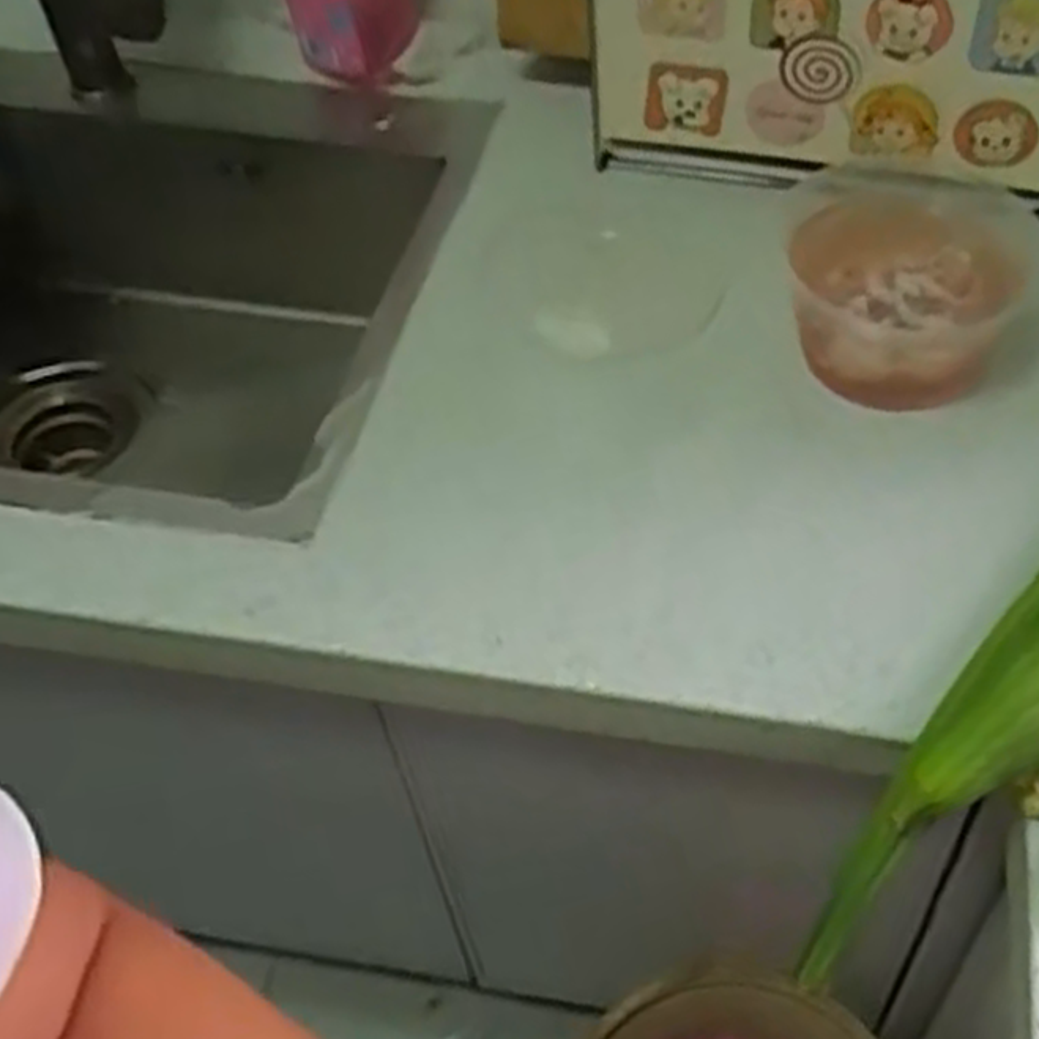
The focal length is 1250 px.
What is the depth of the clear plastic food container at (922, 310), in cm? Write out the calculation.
Opposite edges: (791, 280), (1028, 280)
Actual size: about 15.7 cm
Size in the image = 1028 - 791 = 237 px
Distance from the camera = focal length * actual size / size in the image = 1250 * 15.7 / 237 = 82.8 cm
